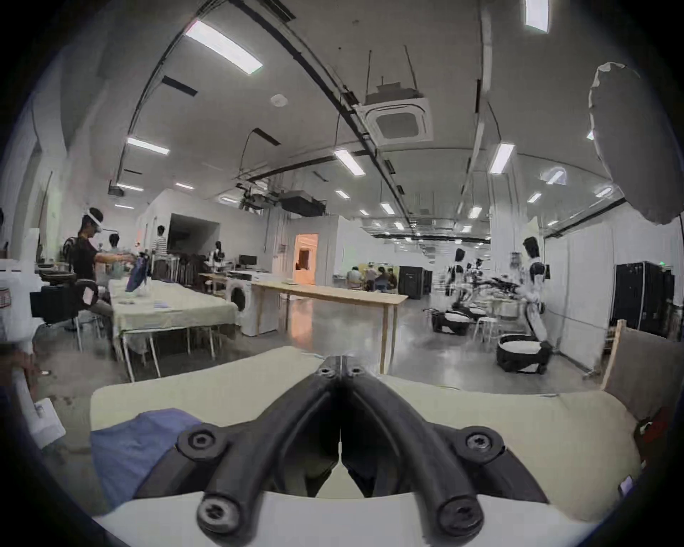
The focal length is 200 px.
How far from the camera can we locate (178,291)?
1927 millimetres

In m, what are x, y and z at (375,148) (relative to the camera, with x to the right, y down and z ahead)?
(0.794, -2.956, 4.152)

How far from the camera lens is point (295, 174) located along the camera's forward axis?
24.994ft

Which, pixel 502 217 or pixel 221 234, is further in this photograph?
pixel 221 234

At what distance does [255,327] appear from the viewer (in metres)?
2.419

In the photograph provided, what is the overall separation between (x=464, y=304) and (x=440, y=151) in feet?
15.896

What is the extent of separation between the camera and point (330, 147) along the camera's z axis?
5.771 metres

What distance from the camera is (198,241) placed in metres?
6.253

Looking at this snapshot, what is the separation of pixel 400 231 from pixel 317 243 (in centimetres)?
360.7

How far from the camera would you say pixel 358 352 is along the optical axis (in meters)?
2.382

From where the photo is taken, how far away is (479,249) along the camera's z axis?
6.921m

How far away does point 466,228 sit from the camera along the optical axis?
23.776 ft

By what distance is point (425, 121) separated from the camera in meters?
2.257

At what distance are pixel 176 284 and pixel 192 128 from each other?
576.6 centimetres

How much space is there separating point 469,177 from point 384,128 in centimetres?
403.5

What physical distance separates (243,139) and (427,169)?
6.736 metres

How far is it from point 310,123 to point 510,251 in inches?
262.04

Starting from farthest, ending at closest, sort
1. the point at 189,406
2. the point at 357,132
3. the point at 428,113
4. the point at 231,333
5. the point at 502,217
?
the point at 502,217 > the point at 357,132 > the point at 428,113 > the point at 231,333 > the point at 189,406

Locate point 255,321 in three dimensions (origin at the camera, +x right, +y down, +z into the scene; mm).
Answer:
(-1118, 619, 2428)

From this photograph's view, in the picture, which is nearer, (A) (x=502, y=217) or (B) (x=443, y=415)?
(B) (x=443, y=415)

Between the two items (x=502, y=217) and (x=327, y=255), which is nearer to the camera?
(x=502, y=217)

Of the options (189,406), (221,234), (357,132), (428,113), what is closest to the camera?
(189,406)

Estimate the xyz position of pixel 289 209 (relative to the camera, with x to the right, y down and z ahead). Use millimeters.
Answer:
(-1955, -2385, 7111)
